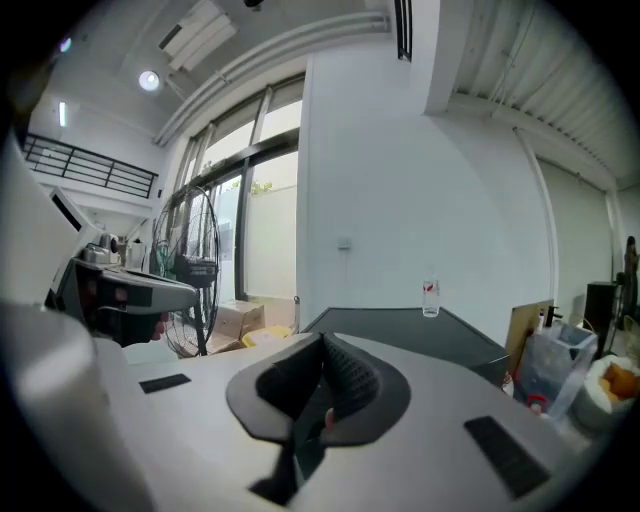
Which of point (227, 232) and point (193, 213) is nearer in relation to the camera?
point (227, 232)

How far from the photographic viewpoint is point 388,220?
1.042m

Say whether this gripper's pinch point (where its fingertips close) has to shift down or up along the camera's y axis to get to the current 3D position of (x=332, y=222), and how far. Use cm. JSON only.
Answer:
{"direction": "up", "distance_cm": 31.6}

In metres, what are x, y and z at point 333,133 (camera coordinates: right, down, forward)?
(0.085, -1.170, 1.213)

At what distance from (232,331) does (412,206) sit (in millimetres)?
1819

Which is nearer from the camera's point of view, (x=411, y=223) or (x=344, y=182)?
(x=411, y=223)

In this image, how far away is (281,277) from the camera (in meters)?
1.601

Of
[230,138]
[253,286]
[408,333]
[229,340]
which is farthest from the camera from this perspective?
[230,138]

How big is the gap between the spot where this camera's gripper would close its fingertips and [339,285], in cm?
104.0

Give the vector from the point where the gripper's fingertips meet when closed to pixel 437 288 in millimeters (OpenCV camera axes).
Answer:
(486, 86, 442)

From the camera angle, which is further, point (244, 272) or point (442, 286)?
point (244, 272)

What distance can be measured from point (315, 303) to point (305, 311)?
11.0cm

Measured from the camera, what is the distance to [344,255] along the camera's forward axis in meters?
1.128

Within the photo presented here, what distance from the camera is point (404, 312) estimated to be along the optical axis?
2.283ft

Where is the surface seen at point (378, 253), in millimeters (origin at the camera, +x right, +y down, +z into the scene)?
(387, -17, 1053)

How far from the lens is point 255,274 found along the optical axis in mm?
1725

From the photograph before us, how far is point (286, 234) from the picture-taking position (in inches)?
63.15

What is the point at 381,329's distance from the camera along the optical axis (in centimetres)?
53.4

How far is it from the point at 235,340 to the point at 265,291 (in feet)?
2.163

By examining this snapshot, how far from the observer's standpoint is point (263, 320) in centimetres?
140.7

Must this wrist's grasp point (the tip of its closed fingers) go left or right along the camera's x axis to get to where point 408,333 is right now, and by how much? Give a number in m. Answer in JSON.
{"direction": "right", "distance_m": 0.305}

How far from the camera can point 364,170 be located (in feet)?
3.646

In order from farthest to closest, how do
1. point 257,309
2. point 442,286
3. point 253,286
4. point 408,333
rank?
1. point 253,286
2. point 257,309
3. point 442,286
4. point 408,333

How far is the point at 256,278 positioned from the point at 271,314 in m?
0.462

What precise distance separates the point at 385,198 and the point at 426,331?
3.057 feet

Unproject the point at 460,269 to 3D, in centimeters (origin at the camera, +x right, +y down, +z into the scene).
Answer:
(96.6, 9.7, 86.1)

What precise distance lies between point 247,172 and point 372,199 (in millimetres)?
1751
